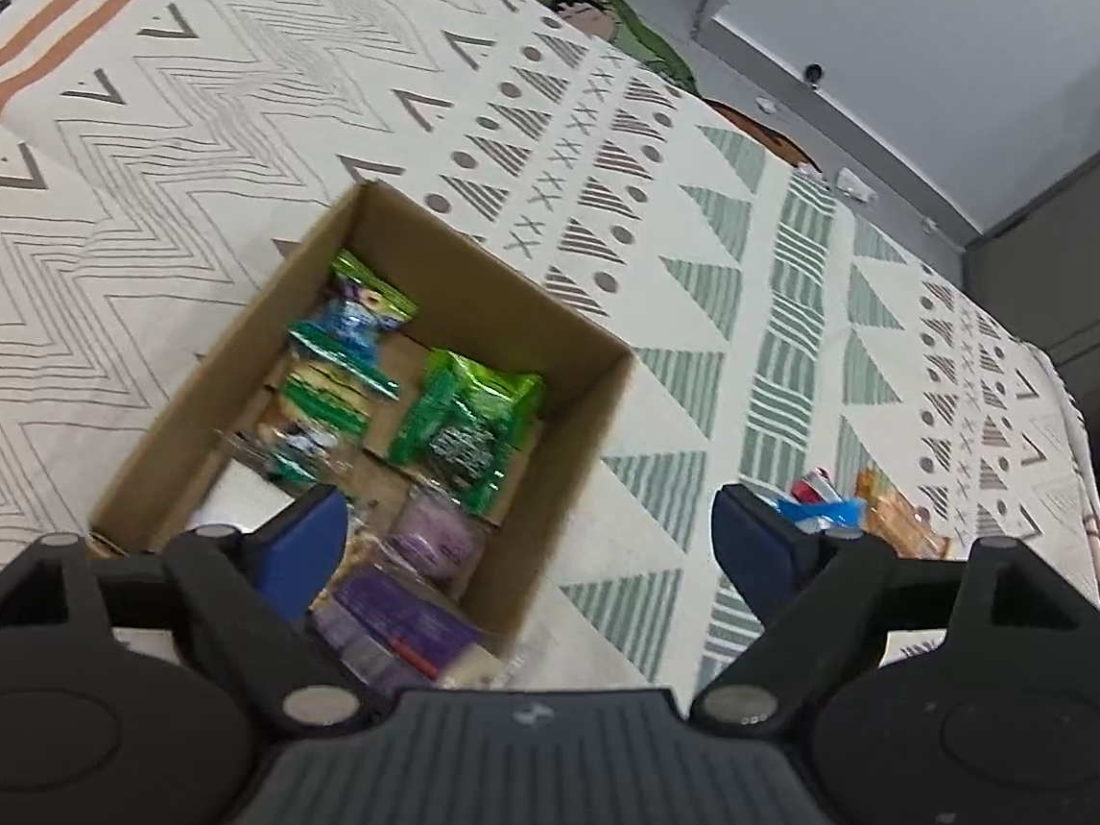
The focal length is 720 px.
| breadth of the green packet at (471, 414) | 5.4 cm |
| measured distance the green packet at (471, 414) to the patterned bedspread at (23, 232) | 27.2 cm |
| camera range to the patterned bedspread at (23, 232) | 32.4 cm |
